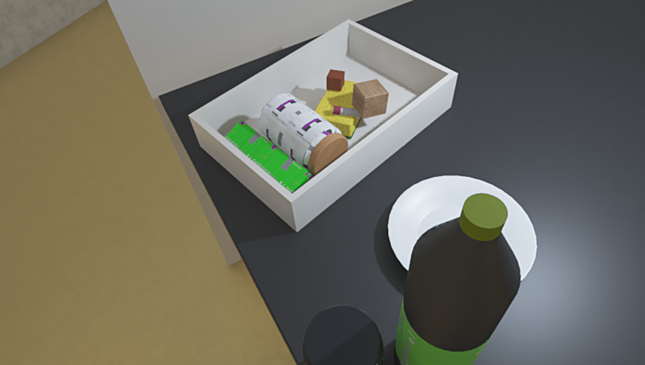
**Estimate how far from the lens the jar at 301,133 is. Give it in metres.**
0.695 m.

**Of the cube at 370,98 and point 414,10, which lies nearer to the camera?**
The cube at 370,98.

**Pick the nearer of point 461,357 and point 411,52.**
Point 461,357.

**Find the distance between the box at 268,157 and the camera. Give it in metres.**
0.720 m.

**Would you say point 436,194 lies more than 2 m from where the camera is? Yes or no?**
No.

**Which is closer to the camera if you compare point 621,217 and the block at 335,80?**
Point 621,217.

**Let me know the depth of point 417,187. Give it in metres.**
0.691 m.

